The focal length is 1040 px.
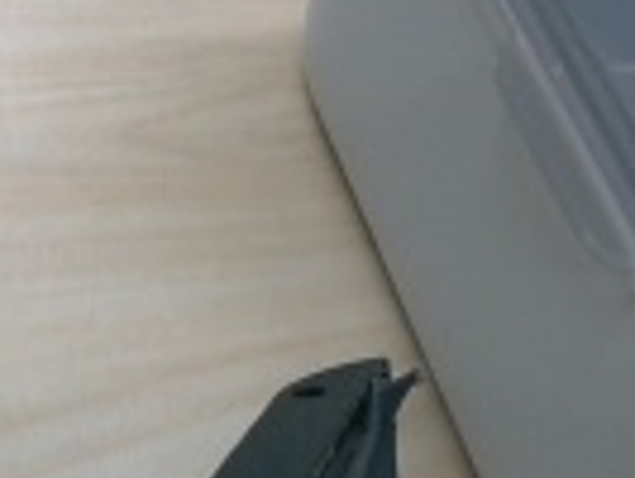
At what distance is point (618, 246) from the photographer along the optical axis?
148mm

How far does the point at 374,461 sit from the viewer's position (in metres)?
0.09

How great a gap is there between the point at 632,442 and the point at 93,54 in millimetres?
152

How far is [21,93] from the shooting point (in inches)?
9.34

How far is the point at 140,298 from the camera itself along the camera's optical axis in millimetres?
214

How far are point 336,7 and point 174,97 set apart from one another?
0.136 feet

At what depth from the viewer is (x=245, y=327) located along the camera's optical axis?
0.22 m

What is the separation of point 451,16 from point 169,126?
78 mm

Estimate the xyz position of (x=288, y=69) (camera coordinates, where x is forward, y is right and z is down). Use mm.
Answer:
(264, -5, -40)

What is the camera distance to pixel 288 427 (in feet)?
0.29

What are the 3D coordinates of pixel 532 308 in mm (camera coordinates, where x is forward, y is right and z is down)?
(176, 37, 12)

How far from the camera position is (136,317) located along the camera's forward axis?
0.21 meters

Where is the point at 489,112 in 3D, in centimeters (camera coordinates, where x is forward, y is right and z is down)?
(18.1, 3.0, -2.2)

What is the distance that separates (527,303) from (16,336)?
0.09 meters

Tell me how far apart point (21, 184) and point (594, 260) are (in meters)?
0.12

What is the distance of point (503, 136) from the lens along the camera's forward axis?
0.582 ft

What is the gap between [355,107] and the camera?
0.23 meters
